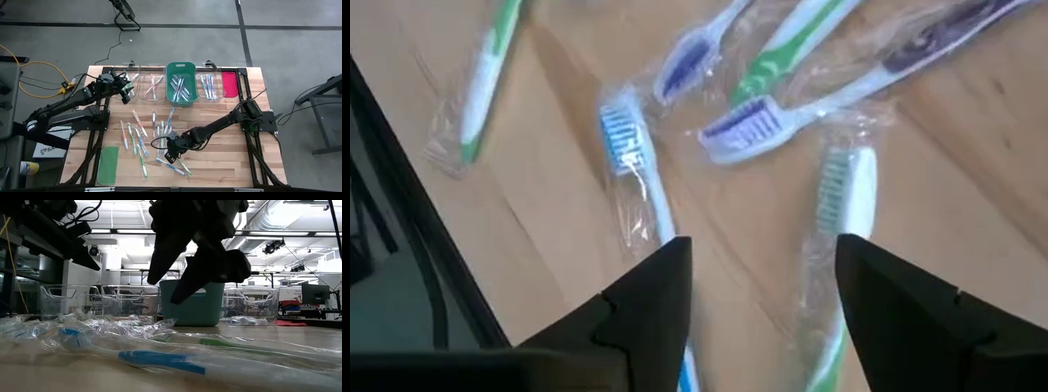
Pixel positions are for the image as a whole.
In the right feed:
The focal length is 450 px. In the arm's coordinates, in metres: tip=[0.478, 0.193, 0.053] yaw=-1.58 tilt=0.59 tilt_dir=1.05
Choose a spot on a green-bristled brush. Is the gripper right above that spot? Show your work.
Green-bristled brush: pixel (837, 216)
Spot straight below the gripper: (834, 217)
Gap right in the picture ~ 0.001 m
Gap up in the picture ~ 0.001 m
Picture right, in the arm's axes = (cos(yaw), sin(yaw)) = (cos(-1.58), sin(-1.58)) = (-0.009, -1.000)
Picture up, in the arm's axes = (-sin(yaw), cos(yaw)) = (1.000, -0.009)
Move = gap right * picture right + gap up * picture up = 0.001 * (-0.009, -1.000) + 0.001 * (1.000, -0.009) = (0.001, -0.001) m
New position = tip + move = (0.478, 0.193) + (0.001, -0.001) = (0.479, 0.192) m
Length of the move = sqrt(0.001**2 + (-0.001)**2) = 0.001 m
Lined up (within 0.02 m)? 0.001 < 0.02, so yes
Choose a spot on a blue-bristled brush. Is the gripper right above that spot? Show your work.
Blue-bristled brush: pixel (633, 139)
Spot straight below the gripper: (834, 217)
Gap right in the picture ~ -0.076 m
Gap up in the picture ~ 0.026 m
Picture right, in the arm's axes = (cos(yaw), sin(yaw)) = (cos(-1.58), sin(-1.58)) = (-0.009, -1.000)
Picture up, in the arm's axes = (-sin(yaw), cos(yaw)) = (1.000, -0.009)
Move = gap right * picture right + gap up * picture up = -0.076 * (-0.009, -1.000) + 0.026 * (1.000, -0.009) = (0.027, 0.076) m
New position = tip + move = (0.478, 0.193) + (0.027, 0.076) = (0.505, 0.269) m
Length of the move = sqrt(0.027**2 + 0.076**2) = 0.081 m
Lined up (within 0.02 m)? 0.081 >= 0.02, so no
